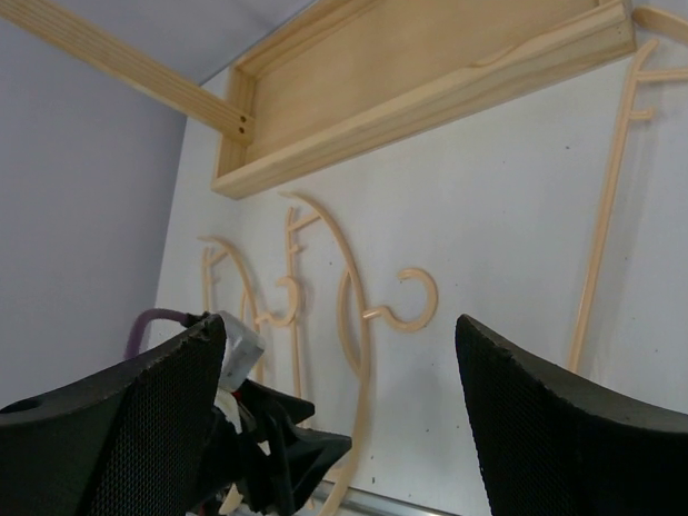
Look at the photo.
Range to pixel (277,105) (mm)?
Approx. 704 mm
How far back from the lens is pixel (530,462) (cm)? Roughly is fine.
Approx. 9 cm
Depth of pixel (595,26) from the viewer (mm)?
Approx. 330 mm
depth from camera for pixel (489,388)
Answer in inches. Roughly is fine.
Approx. 4 in
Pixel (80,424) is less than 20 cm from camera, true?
Yes
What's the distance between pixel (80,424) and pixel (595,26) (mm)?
Approx. 406 mm
